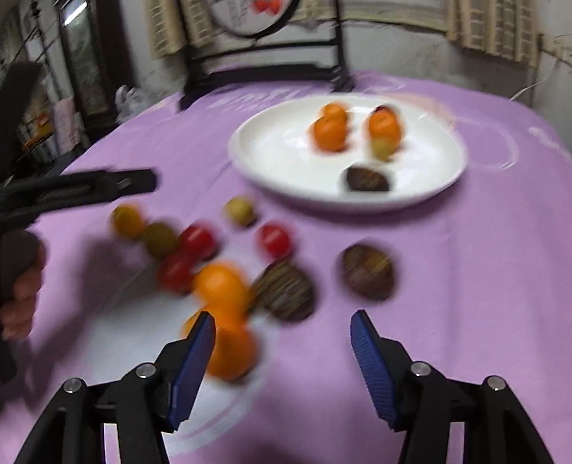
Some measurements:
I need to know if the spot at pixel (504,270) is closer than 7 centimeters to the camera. No.
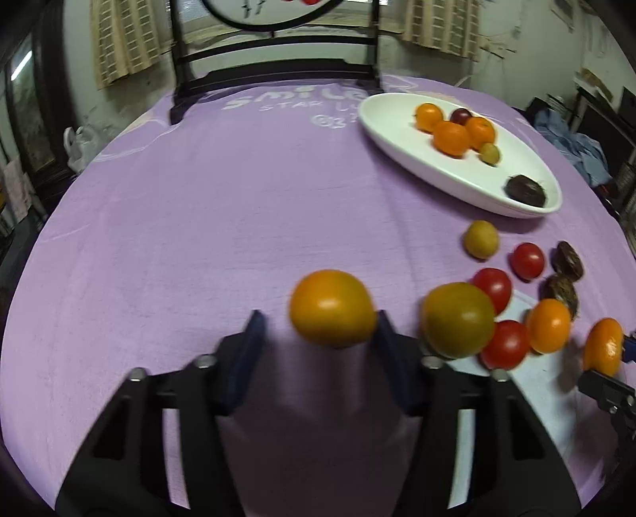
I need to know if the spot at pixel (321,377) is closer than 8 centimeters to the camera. No.
